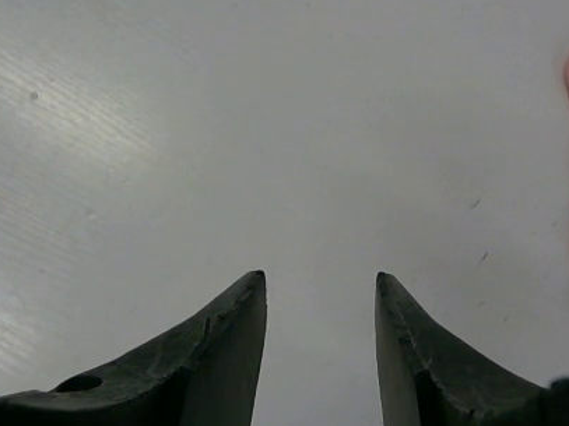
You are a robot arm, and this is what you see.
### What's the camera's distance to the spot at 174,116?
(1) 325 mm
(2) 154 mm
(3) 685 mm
1

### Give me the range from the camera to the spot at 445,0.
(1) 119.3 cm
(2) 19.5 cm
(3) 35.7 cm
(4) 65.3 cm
3

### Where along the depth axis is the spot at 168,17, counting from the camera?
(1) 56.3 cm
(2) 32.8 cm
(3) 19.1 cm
2

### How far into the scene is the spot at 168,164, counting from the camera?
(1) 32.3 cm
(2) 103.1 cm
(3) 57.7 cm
1

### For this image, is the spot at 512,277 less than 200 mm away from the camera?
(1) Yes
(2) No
2

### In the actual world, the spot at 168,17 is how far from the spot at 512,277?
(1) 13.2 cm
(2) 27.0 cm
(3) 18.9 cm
2

